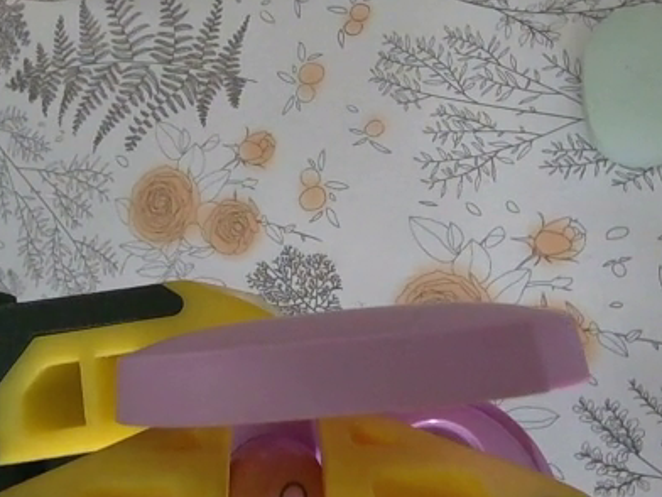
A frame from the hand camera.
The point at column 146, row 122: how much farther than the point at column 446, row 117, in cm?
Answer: 4.7
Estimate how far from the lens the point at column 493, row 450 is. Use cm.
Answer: 10.2
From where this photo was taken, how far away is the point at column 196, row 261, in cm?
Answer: 32.0
